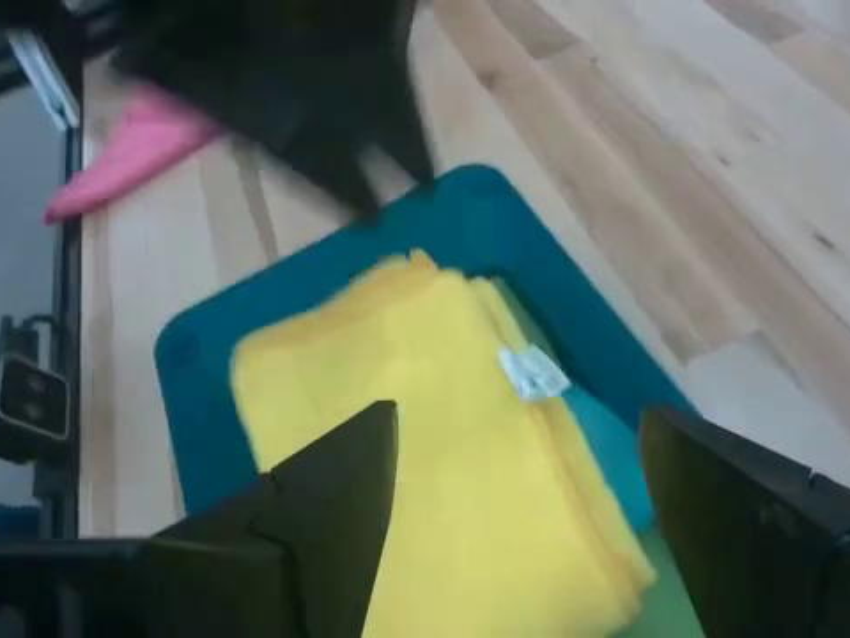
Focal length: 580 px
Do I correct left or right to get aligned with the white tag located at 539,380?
right
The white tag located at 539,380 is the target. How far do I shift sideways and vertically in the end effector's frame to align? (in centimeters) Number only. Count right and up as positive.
[1.5, -3.4]
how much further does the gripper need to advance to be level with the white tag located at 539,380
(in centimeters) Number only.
8.6
